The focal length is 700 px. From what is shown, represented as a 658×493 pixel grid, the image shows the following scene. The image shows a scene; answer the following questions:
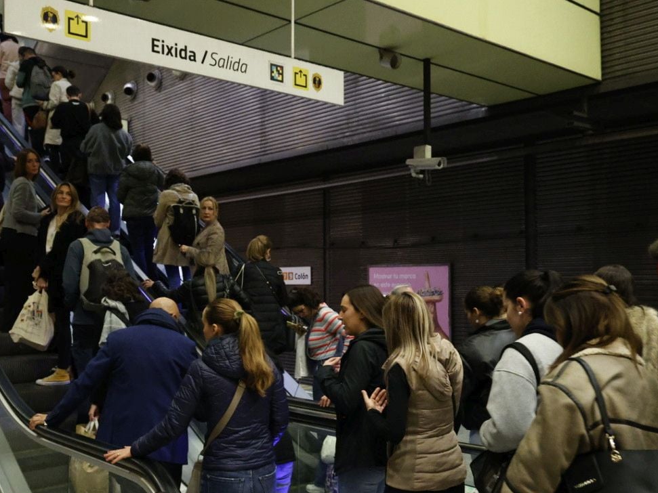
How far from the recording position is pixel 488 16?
597 centimetres

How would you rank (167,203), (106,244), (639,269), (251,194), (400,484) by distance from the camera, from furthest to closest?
1. (251,194)
2. (639,269)
3. (167,203)
4. (106,244)
5. (400,484)

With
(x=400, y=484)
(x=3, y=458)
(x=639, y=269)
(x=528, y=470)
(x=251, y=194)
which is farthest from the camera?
(x=251, y=194)

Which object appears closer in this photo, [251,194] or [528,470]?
[528,470]

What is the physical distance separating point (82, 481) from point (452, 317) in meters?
6.28

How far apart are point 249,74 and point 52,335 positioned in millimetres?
2437

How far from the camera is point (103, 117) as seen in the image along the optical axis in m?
6.52

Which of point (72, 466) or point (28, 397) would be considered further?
point (28, 397)

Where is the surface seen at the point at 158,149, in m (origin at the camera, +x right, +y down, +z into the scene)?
(-3.22, -1.82, 13.00)

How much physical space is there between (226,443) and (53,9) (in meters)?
2.30

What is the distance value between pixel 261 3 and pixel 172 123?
25.4 ft

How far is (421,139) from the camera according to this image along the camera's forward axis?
27.9 ft

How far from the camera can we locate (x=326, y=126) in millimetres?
10056

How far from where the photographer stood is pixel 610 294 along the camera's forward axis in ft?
6.76

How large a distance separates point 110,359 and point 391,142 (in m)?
6.30

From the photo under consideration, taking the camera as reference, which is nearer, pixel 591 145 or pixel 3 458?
pixel 3 458

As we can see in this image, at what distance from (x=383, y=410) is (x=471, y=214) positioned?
6199 millimetres

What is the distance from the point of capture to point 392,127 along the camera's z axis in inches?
358

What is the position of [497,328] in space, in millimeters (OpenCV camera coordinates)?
(788, 386, 3317)

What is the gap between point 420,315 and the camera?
2.89 meters

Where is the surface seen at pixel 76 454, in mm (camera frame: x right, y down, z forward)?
(-1148, 949, 3076)

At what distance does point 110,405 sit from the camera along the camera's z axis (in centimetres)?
330

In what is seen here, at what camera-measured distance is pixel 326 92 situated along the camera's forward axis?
4626mm
